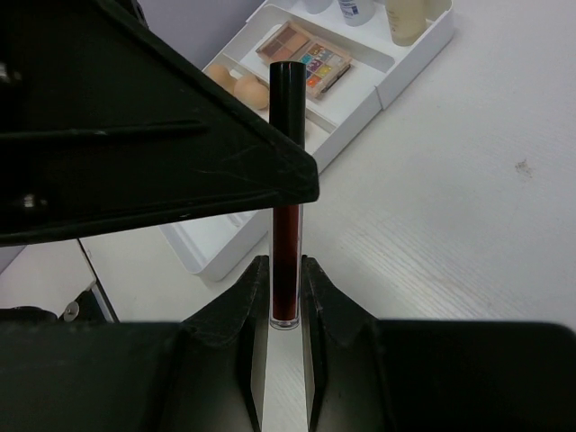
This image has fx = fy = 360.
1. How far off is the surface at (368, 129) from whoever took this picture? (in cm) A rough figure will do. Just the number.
42
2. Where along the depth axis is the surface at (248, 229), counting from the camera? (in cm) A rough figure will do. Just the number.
39
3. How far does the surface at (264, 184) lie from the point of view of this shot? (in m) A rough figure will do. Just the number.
0.10
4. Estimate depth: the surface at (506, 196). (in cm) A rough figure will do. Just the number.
33
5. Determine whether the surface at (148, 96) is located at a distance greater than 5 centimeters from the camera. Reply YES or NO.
YES.
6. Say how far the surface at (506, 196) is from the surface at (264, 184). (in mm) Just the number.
313
